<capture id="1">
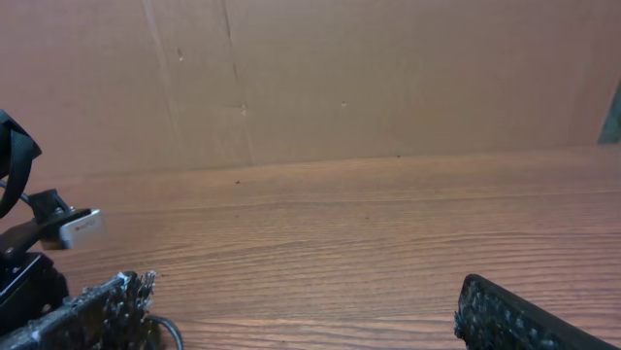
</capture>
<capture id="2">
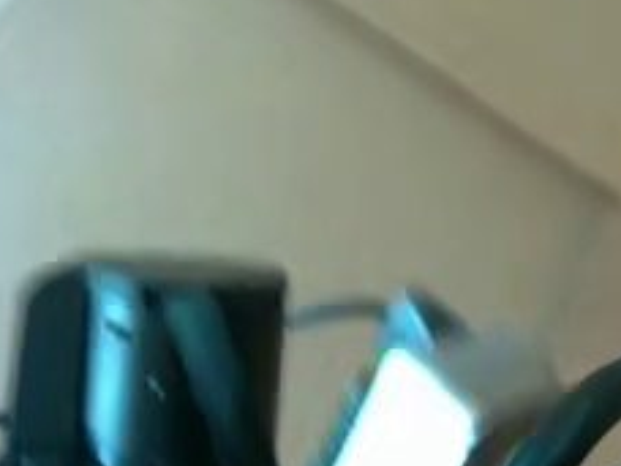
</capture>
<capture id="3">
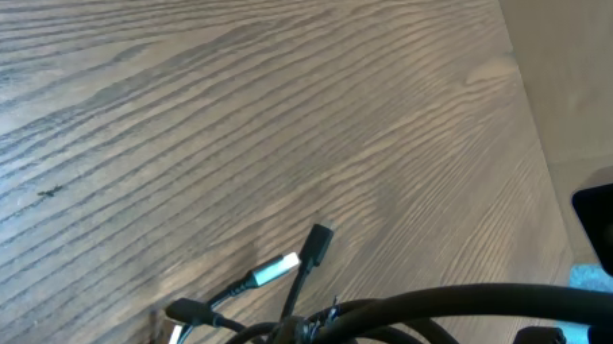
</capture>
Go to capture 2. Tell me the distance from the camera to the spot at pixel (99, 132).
Close to 95.9 centimetres.
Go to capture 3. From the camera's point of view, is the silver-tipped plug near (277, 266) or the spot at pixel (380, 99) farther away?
The spot at pixel (380, 99) is farther.
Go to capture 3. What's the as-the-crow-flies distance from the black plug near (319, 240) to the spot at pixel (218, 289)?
They're about 8.6 centimetres apart.
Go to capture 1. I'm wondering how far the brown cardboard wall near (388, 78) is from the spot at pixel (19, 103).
It's about 73.6 centimetres.
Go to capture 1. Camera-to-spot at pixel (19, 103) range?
About 63.6 centimetres.
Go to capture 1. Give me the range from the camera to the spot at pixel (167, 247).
Around 42.9 centimetres.
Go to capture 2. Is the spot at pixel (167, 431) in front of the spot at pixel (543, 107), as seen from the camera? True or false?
True.
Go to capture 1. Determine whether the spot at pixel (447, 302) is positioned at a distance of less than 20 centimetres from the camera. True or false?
False.
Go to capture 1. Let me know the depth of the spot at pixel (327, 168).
Approximately 60.3 centimetres.
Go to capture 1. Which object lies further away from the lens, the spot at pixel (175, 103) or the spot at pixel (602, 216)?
The more distant is the spot at pixel (175, 103).
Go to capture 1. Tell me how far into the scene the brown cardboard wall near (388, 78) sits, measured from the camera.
The camera is 56.6 centimetres from the brown cardboard wall near (388, 78).
